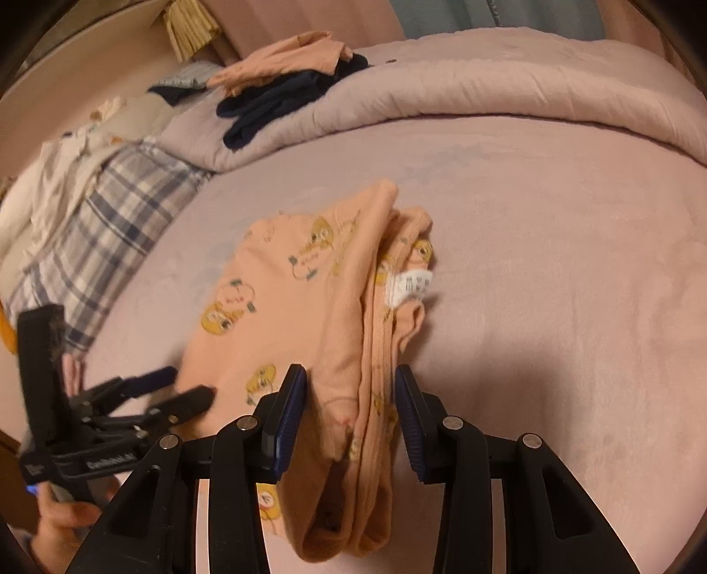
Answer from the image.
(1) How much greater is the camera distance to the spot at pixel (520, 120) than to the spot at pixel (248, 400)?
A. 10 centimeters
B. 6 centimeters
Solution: B. 6 centimeters
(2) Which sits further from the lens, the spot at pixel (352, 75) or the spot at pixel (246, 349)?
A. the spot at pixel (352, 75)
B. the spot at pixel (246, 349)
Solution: A. the spot at pixel (352, 75)
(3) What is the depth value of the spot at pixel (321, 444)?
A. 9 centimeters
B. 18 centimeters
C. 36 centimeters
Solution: A. 9 centimeters
